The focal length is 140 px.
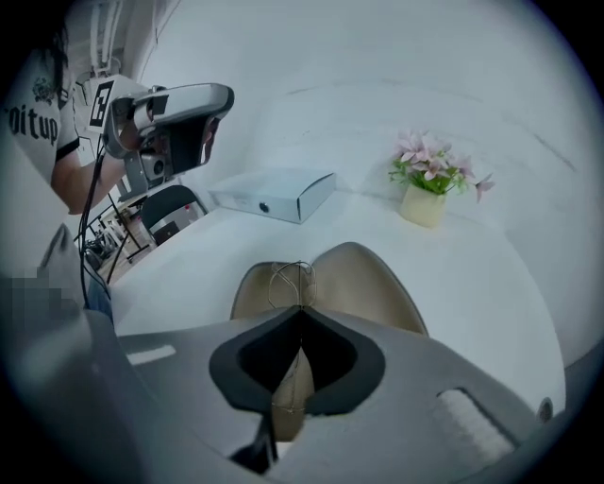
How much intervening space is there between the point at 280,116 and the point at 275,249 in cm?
44.3

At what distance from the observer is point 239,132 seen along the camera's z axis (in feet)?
1.59

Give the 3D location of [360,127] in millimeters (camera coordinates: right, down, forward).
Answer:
(155, -298, 305)

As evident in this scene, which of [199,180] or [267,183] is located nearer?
[267,183]

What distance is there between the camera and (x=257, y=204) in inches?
12.47

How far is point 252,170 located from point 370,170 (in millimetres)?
471

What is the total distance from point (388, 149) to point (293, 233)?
1.088ft

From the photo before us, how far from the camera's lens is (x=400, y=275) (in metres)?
0.18

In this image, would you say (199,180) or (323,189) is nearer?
(323,189)

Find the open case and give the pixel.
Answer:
(363, 278)

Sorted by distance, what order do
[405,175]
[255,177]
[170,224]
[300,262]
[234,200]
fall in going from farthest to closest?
[170,224], [255,177], [234,200], [405,175], [300,262]

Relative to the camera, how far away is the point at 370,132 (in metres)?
0.30

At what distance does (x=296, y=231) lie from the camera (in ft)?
0.92

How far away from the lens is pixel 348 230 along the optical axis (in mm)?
273

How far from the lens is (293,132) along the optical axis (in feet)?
1.31

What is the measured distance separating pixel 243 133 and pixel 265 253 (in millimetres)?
550

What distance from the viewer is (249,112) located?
16.25 inches

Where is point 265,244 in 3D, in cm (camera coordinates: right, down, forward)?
(-6.6, 0.8, 25.4)
